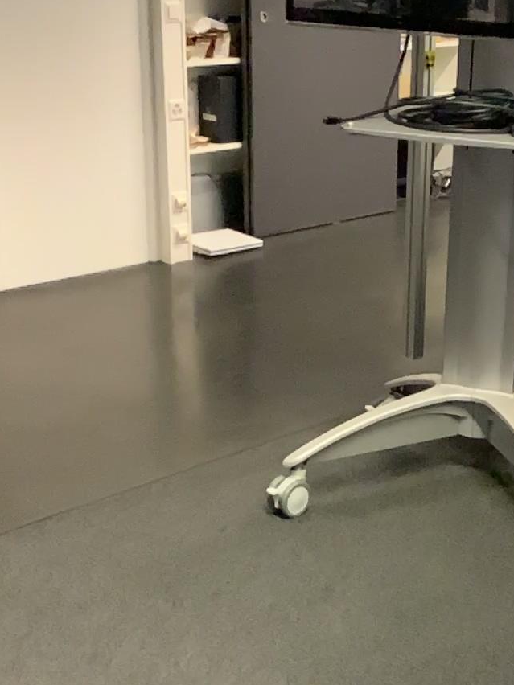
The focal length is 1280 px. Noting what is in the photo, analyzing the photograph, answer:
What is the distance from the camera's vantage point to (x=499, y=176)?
3.35 m

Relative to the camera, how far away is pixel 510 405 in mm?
3430

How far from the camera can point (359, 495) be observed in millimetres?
3484

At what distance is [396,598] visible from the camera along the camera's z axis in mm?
2963

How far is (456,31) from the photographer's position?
3149mm

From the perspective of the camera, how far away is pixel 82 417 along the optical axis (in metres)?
4.06

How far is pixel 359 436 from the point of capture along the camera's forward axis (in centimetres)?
352

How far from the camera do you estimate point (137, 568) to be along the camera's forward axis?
312 centimetres
